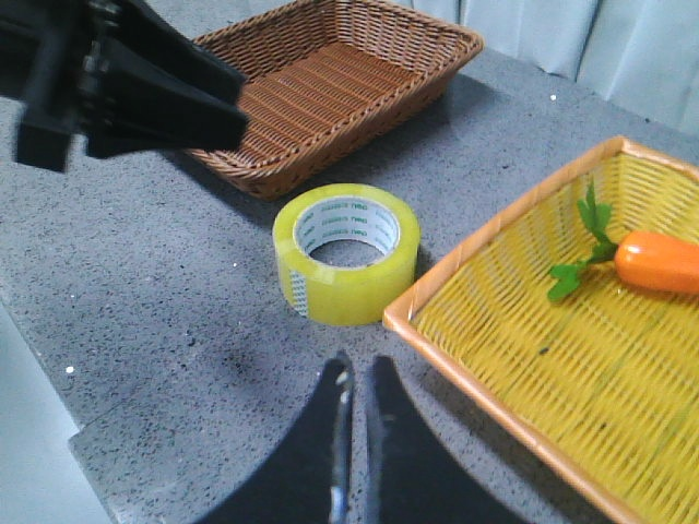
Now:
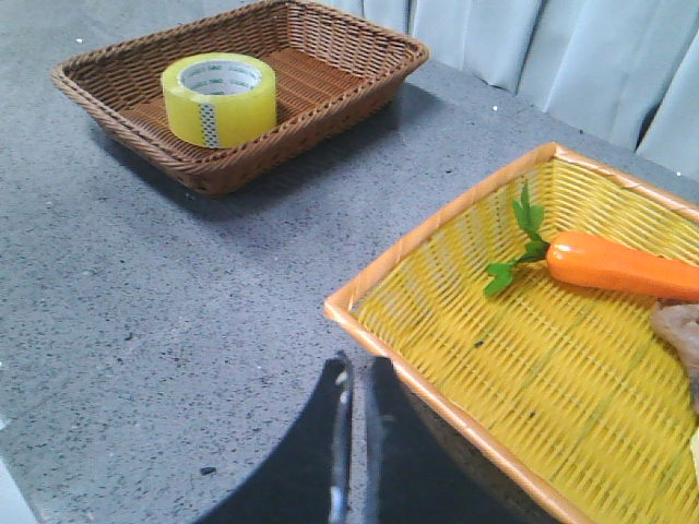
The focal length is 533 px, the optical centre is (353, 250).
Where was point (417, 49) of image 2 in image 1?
[471, 40]
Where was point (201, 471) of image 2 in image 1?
hidden
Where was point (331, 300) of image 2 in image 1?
[390, 310]
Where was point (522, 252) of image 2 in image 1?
[588, 253]
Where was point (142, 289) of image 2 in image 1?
[202, 295]
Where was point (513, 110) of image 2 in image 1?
[573, 99]
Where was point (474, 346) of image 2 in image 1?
[539, 353]
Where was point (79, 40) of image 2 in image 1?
hidden
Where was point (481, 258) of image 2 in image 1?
[543, 260]
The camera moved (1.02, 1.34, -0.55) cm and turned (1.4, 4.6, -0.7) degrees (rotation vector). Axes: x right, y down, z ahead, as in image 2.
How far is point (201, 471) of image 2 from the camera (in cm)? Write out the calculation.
Same point in image 1: hidden, so can't triangulate
Estimated depth ≈ 31.7 cm
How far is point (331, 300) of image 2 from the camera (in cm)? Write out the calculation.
Same point in image 1: (390, 310)
Lens distortion: small
Corrected for the turn = (390, 310) rotated by (-1.4, -4.6, 0.7) degrees = (346, 323)
Shift in y = 323 − 300 = 23 px
Pixels from centre = 323 − 250 = 73 px
Depth = (focal length × move down − pixels from centre × move ahead) / shift = (533 × 1.34 − 73 × (-0.55)) / 23 = (714.22 − (-40.15)) / 23 = 754.37 / 23 = 32.8 cm
